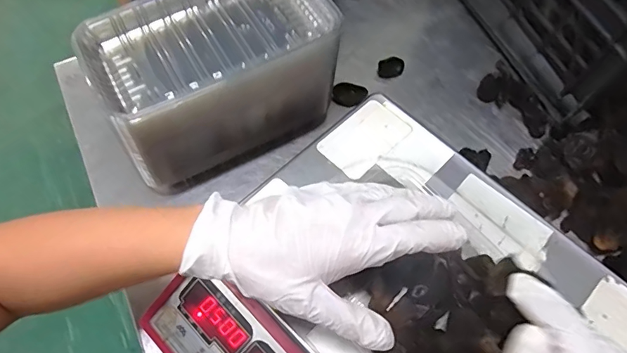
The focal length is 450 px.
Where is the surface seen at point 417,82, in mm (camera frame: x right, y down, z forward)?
(129, -119, 594)

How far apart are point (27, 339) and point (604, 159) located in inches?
51.24

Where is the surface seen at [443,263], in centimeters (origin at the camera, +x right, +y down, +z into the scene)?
(9.3, 6.4, 33.9)

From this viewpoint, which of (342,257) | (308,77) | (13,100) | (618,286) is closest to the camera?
(342,257)

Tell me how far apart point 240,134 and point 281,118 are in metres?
0.05

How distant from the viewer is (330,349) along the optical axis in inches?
13.18

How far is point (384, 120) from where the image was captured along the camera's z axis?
43.0cm

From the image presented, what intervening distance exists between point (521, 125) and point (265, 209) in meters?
0.40

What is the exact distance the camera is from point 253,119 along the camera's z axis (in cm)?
46.4

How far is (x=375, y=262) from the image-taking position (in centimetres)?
30.5

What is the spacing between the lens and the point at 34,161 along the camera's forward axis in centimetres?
151.9

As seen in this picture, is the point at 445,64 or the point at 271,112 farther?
the point at 445,64

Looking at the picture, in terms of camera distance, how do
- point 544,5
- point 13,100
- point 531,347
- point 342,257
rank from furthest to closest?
point 13,100 > point 544,5 > point 342,257 > point 531,347

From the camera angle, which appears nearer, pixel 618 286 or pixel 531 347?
pixel 531 347

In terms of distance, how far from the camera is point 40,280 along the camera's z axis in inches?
12.30

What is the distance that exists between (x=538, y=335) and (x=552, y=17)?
0.43 meters

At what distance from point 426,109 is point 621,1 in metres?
0.21

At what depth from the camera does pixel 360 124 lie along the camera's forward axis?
1.400ft

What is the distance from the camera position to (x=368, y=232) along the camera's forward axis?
0.30 meters

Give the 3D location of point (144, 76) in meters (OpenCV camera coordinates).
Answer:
(-0.161, -0.094, 0.413)

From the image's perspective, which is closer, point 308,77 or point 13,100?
point 308,77

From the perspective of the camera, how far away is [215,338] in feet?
1.23

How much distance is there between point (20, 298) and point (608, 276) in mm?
459
